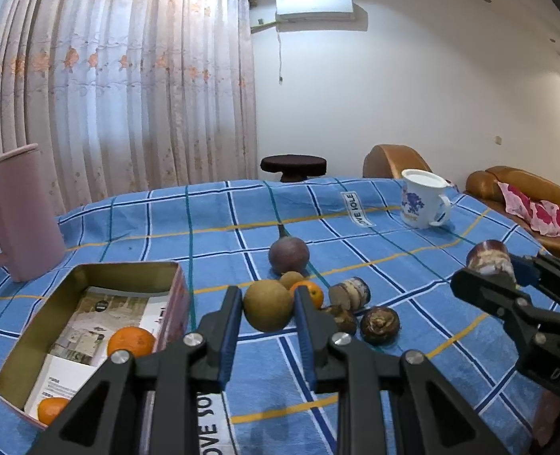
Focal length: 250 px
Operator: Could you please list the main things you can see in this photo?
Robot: Table, checked cloth, mug, box, fruit-like objects, curtain, robot grippers
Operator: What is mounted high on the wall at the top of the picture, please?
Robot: It is a white air conditioning unit.
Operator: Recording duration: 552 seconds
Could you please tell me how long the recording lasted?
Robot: 552 seconds
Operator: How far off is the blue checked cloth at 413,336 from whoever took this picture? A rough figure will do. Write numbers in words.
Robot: One hundred ninety-three millimetres
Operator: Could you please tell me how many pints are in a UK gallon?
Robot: Eight pints
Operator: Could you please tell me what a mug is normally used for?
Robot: A mug is normally used for drinking hot drinks such as tea or coffee.
